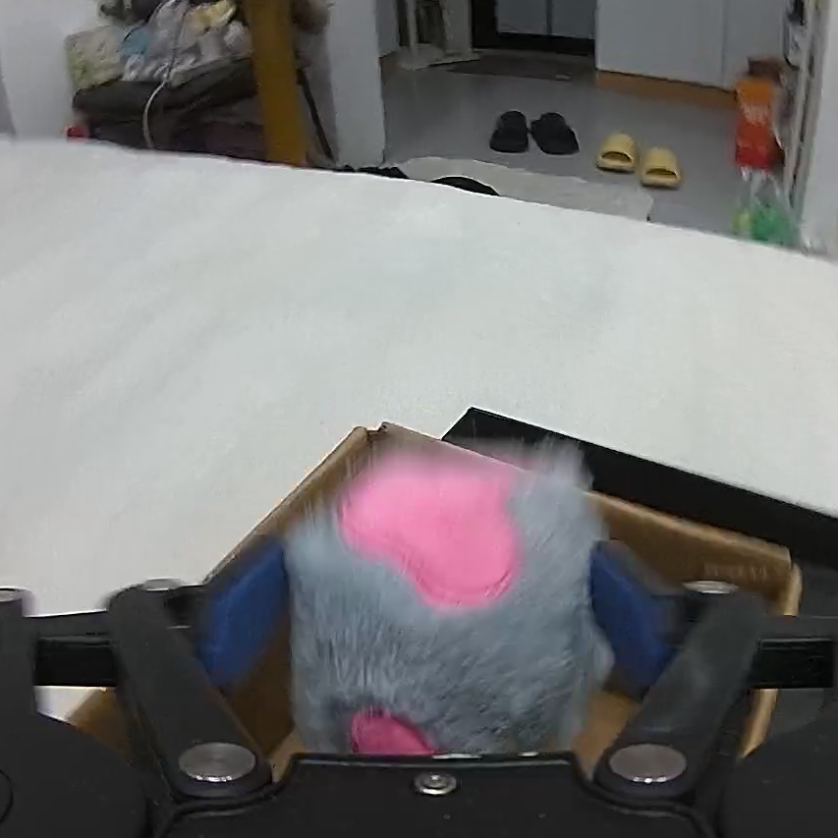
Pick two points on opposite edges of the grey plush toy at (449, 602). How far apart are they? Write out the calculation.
Real size: about 5.1 cm
Edges: (292, 610), (588, 595)
Size in the image = sqrt((588 - 292)^2 + (610 - 595)^2) = 296 px
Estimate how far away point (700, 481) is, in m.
0.29
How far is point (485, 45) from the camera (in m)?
2.86
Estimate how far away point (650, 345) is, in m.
0.43
